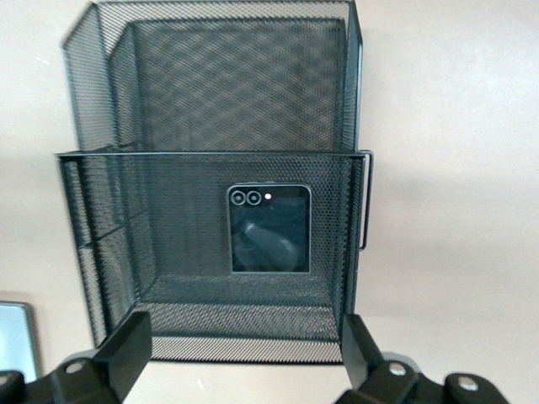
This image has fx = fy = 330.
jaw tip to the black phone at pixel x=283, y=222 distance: 255 mm
